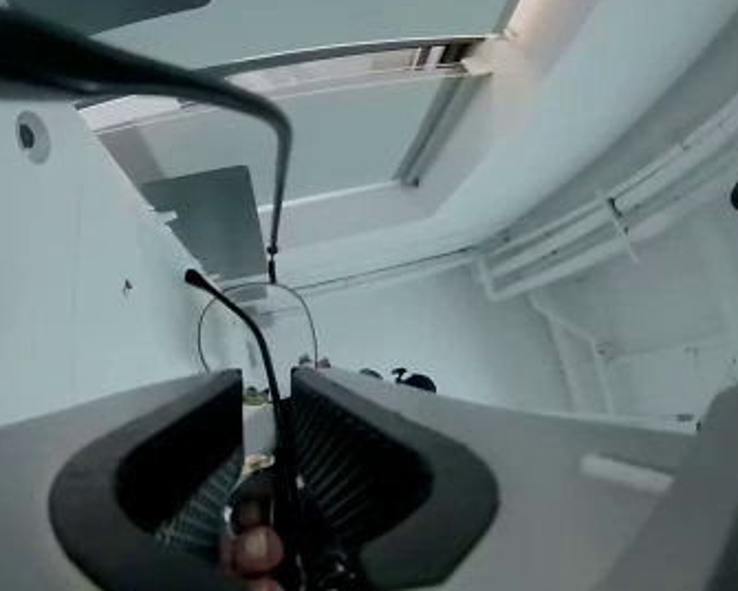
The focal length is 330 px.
> How far is point (472, 166) from where the picture was taken? Reply in plain English.
About 117.1 cm.
> Find which of point (507, 210) and point (452, 406) lies farther from the camera. Reply in plain English.
The more distant is point (507, 210).
> Depth reading at point (155, 281)? Reply in plain English.
That's 64.0 cm.
> Based on this photo, what's the distance between point (342, 296) and point (518, 155)? Reply in plain English.
Estimated: 164.2 cm.
